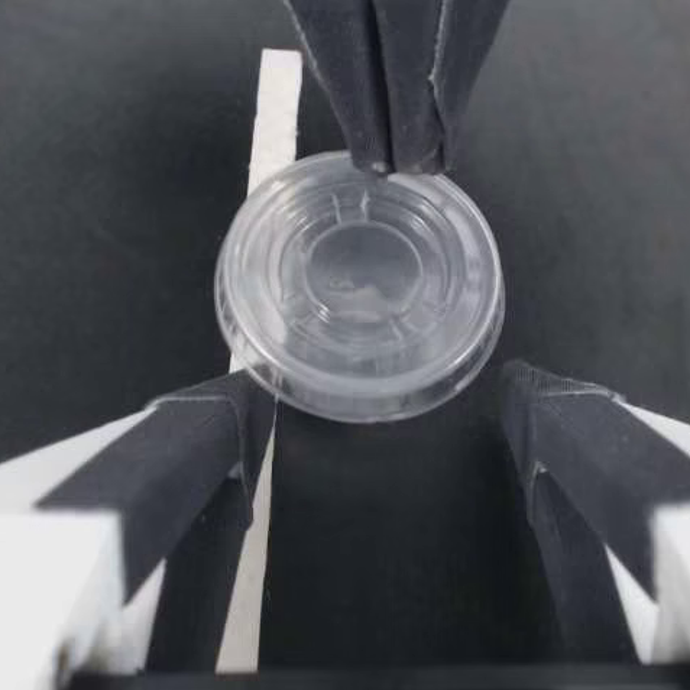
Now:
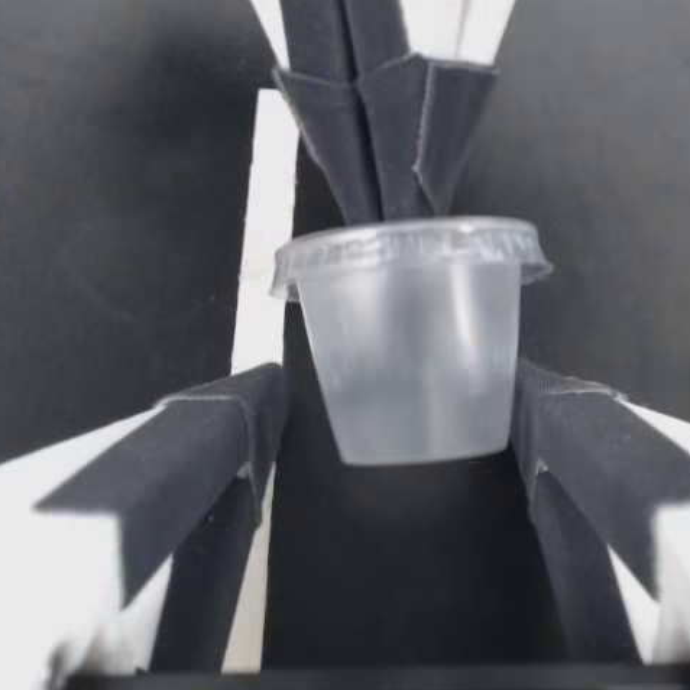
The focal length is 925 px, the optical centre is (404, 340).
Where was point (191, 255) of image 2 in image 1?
[198, 199]
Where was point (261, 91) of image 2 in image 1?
[264, 53]
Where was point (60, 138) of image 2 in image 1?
[73, 92]
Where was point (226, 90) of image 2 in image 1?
[231, 50]
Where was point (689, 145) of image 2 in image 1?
[669, 103]
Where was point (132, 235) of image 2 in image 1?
[142, 180]
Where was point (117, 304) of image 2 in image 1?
[128, 243]
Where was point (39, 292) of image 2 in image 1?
[54, 232]
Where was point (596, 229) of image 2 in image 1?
[582, 178]
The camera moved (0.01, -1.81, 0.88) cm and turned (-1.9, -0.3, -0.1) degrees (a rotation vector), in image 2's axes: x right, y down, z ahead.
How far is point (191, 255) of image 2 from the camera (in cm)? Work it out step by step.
In image 1: (198, 199)
Lens distortion: small
With the camera's turn undone = (198, 199) rotated by (1.9, 0.3, 0.1) degrees = (202, 167)
Shift in y = 167 − 255 = -88 px
Pixels from centre = 167 − 340 = -173 px
Depth = (focal length × move down − pixels from centre × move ahead) ÷ shift = (925 × (-1.81) − (-173) × 0.88) ÷ (-88) = (-1674.25 − (-152.24)) ÷ (-88) = -1522.01 ÷ (-88) = 17.3 cm
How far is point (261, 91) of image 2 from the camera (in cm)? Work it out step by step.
In image 1: (264, 53)
Lens distortion: small
With the camera's turn undone = (264, 53) rotated by (1.9, 0.3, 0.1) degrees = (268, 19)
Shift in y = 19 − 91 = -72 px
Pixels from centre = 19 − 340 = -321 px
Depth = (focal length × move down − pixels from centre × move ahead) ÷ shift = (925 × (-1.81) − (-321) × 0.88) ÷ (-72) = (-1674.25 − (-282.48)) ÷ (-72) = -1391.77 ÷ (-72) = 19.3 cm
